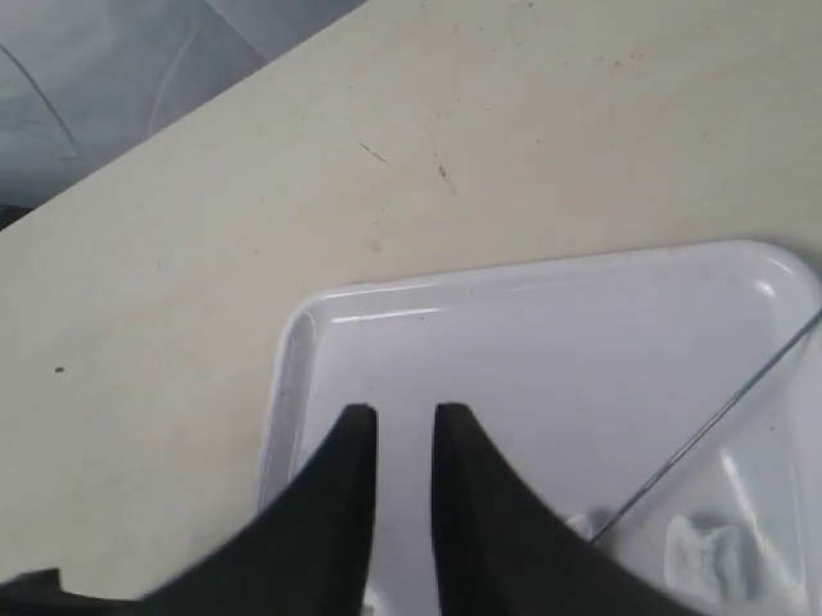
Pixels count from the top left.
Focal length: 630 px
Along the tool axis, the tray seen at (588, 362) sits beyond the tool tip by 150 mm.
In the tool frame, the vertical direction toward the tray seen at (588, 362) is down.
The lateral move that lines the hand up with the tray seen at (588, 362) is 83 mm to the right.
